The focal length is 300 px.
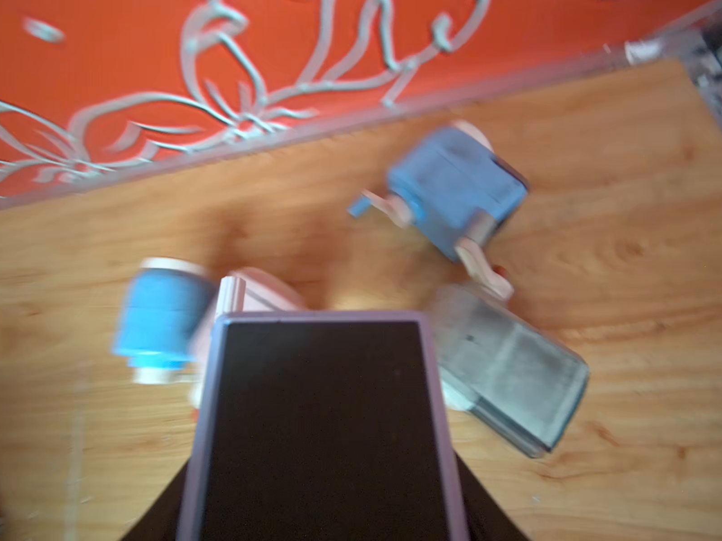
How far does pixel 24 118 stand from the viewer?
28.0 centimetres

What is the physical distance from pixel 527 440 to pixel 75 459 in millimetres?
359

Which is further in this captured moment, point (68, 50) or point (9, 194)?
point (9, 194)

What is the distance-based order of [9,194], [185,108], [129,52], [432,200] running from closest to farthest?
[432,200]
[129,52]
[185,108]
[9,194]

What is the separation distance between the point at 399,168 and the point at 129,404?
303 millimetres

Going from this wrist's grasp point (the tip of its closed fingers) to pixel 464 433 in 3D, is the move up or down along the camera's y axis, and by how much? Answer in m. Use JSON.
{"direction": "down", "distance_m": 0.056}

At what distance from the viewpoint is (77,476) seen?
0.24 metres

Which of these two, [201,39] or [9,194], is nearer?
[201,39]

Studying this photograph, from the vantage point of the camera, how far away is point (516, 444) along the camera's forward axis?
170mm

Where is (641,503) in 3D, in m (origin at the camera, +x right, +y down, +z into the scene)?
(0.163, 0.128, 0.202)

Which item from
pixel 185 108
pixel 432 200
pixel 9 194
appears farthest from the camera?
pixel 9 194

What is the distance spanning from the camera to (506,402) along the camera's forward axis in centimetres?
17.4

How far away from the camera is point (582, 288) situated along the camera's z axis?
0.24 metres

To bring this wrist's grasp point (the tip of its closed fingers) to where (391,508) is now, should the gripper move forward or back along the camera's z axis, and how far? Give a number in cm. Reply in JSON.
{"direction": "back", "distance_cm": 3.6}

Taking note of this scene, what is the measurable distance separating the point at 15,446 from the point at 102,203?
0.815ft

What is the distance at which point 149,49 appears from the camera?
0.831 ft

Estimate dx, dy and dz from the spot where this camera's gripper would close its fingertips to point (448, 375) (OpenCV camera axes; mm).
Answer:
(59, 7, 85)

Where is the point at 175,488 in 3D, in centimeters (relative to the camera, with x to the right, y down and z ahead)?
(-3.7, 4.1, 5.7)

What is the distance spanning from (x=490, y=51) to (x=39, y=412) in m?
0.54

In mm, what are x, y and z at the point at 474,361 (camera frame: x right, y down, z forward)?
(63, 48, 181)

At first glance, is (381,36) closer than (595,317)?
No

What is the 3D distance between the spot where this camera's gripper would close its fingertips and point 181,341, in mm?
137

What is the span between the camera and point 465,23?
276 mm

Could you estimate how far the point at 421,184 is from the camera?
0.710 feet

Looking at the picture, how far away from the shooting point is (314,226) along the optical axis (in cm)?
28.2

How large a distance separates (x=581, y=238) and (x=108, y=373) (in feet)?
1.39

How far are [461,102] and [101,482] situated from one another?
0.46 meters
